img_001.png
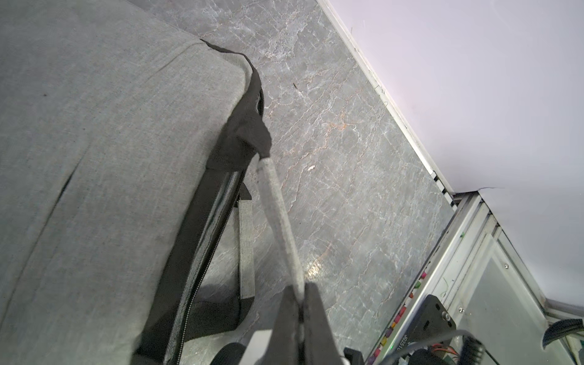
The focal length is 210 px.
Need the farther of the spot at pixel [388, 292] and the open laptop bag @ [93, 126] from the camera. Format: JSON {"estimate": "spot at pixel [388, 292]"}
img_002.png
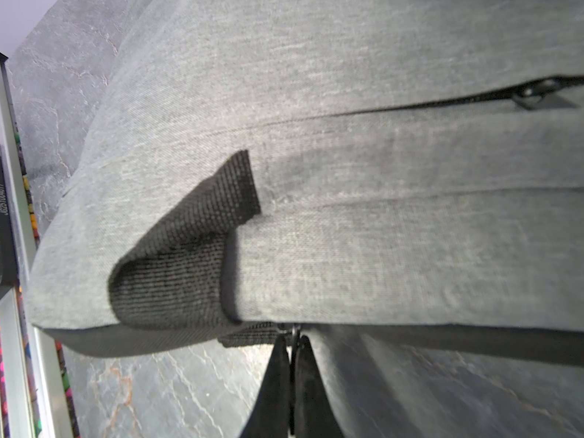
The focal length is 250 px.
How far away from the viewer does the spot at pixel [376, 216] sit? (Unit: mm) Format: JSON {"estimate_mm": 65}
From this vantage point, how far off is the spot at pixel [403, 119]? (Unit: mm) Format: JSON {"estimate_mm": 66}
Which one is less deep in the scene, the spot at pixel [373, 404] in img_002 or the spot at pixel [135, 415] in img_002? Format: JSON {"estimate": "spot at pixel [373, 404] in img_002"}
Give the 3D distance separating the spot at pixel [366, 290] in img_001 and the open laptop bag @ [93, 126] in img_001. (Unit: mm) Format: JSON {"estimate_mm": 337}
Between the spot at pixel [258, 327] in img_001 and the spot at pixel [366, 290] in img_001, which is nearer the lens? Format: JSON {"estimate": "spot at pixel [258, 327] in img_001"}
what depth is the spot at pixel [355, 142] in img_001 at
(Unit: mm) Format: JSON {"estimate_mm": 334}
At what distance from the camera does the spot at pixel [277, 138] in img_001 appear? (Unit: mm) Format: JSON {"estimate_mm": 287}
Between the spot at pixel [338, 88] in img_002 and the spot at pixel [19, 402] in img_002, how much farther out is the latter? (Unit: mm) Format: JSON {"estimate_mm": 104}
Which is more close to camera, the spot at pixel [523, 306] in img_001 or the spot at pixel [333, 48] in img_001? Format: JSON {"estimate": "spot at pixel [333, 48] in img_001"}
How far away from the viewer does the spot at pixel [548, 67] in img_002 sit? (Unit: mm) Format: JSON {"estimate_mm": 67}
